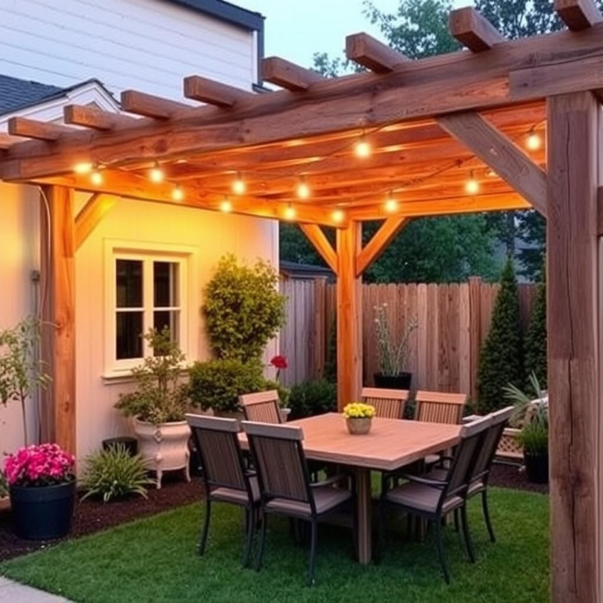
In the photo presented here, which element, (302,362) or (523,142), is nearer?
(523,142)

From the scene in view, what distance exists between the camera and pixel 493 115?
4766 mm

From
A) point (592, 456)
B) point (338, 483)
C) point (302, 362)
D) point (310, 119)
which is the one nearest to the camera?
point (592, 456)

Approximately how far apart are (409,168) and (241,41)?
5.40 m

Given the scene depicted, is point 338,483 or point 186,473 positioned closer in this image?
point 338,483

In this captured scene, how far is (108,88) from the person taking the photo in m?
9.15

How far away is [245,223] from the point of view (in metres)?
8.77

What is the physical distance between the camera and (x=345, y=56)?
3.90m

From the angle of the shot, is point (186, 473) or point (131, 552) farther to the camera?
point (186, 473)

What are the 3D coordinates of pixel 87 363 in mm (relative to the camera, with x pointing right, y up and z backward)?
(-1968, -571, -6910)

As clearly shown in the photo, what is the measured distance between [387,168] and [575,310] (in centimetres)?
347

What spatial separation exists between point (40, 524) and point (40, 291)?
1.93m

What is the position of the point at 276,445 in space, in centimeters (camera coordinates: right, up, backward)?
(-15, -85, -444)

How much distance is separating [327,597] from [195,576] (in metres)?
0.87

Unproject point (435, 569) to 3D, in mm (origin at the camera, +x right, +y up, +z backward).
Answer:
(836, -1670, -4691)

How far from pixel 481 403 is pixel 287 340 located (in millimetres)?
3052

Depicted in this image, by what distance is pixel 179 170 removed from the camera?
643cm

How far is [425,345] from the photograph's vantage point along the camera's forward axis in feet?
32.7

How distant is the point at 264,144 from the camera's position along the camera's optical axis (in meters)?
4.70

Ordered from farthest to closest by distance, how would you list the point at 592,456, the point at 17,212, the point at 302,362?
the point at 302,362 > the point at 17,212 > the point at 592,456

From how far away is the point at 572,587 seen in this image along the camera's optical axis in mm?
3336

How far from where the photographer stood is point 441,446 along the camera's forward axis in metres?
4.98

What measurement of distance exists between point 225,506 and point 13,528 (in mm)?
1629
